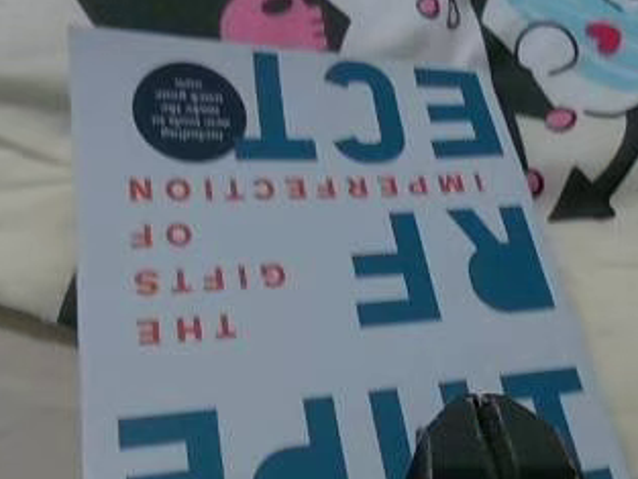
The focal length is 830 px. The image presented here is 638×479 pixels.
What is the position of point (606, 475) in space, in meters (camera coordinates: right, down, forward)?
(0.079, 0.065, 0.220)

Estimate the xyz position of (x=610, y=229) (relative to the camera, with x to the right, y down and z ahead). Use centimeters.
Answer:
(9.5, -0.3, 26.5)

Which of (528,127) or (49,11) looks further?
(49,11)

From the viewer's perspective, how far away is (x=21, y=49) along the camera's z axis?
32.2cm

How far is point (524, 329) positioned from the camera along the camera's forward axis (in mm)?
243

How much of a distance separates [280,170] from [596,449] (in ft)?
0.414

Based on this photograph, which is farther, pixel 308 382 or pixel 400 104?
pixel 400 104

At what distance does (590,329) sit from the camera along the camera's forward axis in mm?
247

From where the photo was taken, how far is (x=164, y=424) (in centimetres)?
21.7

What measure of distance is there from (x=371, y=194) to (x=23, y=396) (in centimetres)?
13.0

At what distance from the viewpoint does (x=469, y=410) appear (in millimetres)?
98

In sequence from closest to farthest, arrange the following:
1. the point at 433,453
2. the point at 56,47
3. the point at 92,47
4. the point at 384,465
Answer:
the point at 433,453, the point at 384,465, the point at 92,47, the point at 56,47

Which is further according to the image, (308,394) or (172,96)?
(172,96)

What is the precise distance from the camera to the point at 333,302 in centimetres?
24.3

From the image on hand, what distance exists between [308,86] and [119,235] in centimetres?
8.1

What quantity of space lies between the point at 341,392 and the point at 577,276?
0.087m

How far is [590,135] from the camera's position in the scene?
0.282m

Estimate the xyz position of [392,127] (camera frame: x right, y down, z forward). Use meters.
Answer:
(0.025, -0.036, 0.282)

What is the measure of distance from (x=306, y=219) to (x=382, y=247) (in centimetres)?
2.4

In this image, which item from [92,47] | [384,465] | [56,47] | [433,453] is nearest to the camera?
[433,453]

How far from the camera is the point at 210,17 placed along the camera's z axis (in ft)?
1.054

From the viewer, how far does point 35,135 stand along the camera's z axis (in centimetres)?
31.6

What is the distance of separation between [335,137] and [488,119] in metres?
0.055
